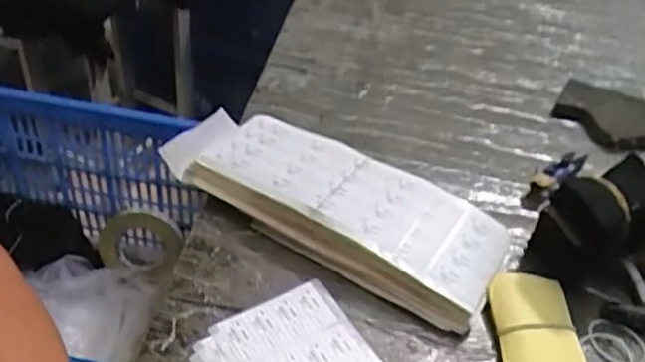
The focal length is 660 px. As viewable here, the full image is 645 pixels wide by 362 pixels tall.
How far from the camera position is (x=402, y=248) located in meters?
0.505

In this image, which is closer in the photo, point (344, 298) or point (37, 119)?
point (344, 298)

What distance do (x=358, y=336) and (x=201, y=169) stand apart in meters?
0.192

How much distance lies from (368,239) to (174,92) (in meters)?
1.112

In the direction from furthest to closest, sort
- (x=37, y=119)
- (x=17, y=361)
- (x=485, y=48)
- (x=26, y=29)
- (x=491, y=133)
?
(x=26, y=29)
(x=37, y=119)
(x=485, y=48)
(x=491, y=133)
(x=17, y=361)

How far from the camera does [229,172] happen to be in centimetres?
54.6

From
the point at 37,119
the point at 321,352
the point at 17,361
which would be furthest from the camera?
the point at 37,119

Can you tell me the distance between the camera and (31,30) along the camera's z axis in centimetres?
126.9

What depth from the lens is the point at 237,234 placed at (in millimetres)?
540

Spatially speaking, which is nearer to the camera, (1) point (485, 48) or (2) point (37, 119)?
(1) point (485, 48)

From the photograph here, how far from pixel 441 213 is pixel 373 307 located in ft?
0.310

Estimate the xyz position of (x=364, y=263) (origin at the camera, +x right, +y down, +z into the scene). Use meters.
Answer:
(0.032, 0.063, 0.504)

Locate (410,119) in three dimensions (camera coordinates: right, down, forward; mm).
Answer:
(91, -64, 681)

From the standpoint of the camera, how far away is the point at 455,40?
2.626 feet

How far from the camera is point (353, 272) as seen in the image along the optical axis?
50.9 centimetres

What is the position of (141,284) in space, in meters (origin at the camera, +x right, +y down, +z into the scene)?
(-0.281, 0.162, 1.019)

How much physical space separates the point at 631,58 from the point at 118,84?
1188mm

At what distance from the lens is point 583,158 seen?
662 millimetres

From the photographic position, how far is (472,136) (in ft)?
2.194

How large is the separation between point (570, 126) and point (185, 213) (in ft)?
1.889

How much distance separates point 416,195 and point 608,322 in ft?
0.579

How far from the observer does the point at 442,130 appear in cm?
66.5

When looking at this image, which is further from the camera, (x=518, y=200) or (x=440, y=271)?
(x=518, y=200)
